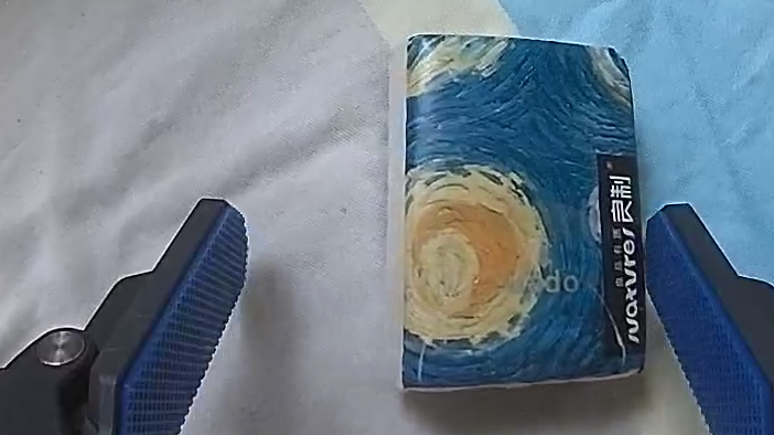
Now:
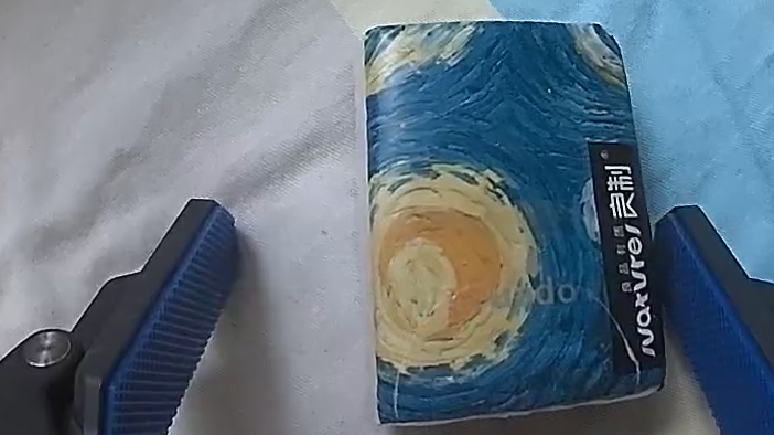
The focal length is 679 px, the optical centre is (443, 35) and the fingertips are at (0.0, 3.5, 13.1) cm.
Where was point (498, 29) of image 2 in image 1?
[528, 46]
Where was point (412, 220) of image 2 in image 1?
[443, 212]
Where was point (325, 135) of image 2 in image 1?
[348, 119]
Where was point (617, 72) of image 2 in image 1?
[626, 92]
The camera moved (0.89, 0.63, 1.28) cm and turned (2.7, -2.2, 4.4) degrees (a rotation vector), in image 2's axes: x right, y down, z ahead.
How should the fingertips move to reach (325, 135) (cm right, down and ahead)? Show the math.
In image 1: (348, 119)
Lens distortion: small
Without the rotation = (348, 119) rotated by (-2.7, 2.2, -4.4) degrees = (382, 157)
Shift in x = 382 - 325 = 57 px
Pixels from centre = 382 - 443 = -61 px
Depth = (focal length × move right - pixels from centre × move ahead) / shift = (679 × 0.89 - (-61) × 1.28) / 57 = (604.31 - (-78.08)) / 57 = 682.39 / 57 = 12.0 cm
Right of the camera = (x - centre x) × depth / focal length = (325 - 443) × 12.0 / 679 = -2.1 cm
Down from the camera = (y - centre y) × depth / focal length = (135 - 35) × 12.0 / 679 = 1.8 cm
From the fingertips = (right, down, depth) - fingertips = (-2.1, 1.8, 12.0) - (0.0, 3.5, 13.1) = (-2.1, -1.7, -1.1) cm
Between the fingers? no
